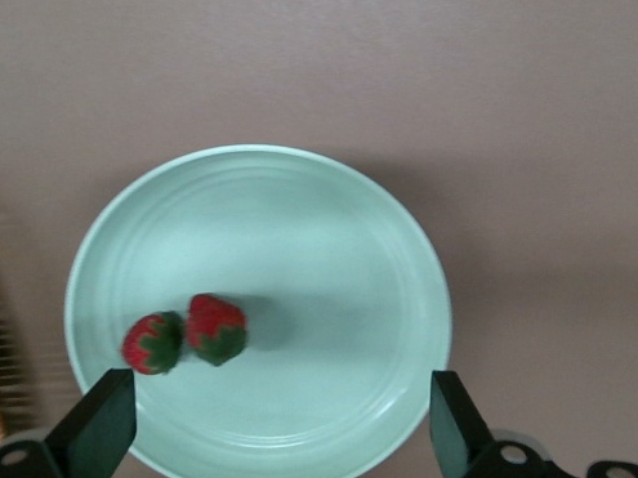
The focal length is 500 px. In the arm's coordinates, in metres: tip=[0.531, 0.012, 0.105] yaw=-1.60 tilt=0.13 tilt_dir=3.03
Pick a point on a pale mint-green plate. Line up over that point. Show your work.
Pale mint-green plate: at (276, 228)
Going straight down, the gripper lands at: (298, 264)
Offset right in the picture ≈ -0.012 m
Offset up in the picture ≈ 0.021 m
Picture right, in the arm's axes = (cos(yaw), sin(yaw)) = (cos(-1.60), sin(-1.60)) = (-0.029, -1.000)
Picture up, in the arm's axes = (-sin(yaw), cos(yaw)) = (1.000, -0.029)
Move = offset right · picture right + offset up · picture up = -0.012 · (-0.029, -1.000) + 0.021 · (1.000, -0.029) = (0.021, 0.011) m
New position = tip + move = (0.531, 0.012) + (0.021, 0.011) = (0.552, 0.023) m
Distance to move = √(0.021² + 0.011²) = 0.024 m
Lined up before moving (within 0.02 m)? 0.024 ≥ 0.02, so no
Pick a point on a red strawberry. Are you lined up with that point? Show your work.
Red strawberry: at (152, 342)
Going straight down, the gripper lands at: (298, 264)
Offset right in the picture ≈ -0.073 m
Offset up in the picture ≈ -0.029 m
Picture right, in the arm's axes = (cos(yaw), sin(yaw)) = (cos(-1.60), sin(-1.60)) = (-0.029, -1.000)
Picture up, in the arm's axes = (-sin(yaw), cos(yaw)) = (1.000, -0.029)
Move = offset right · picture right + offset up · picture up = -0.073 · (-0.029, -1.000) + (-0.029) · (1.000, -0.029) = (-0.027, 0.074) m
New position = tip + move = (0.531, 0.012) + (-0.027, 0.074) = (0.504, 0.086) m
Distance to move = √((-0.027)² + 0.074²) = 0.079 m
Lined up (within 0.02 m)? 0.079 ≥ 0.02, so no
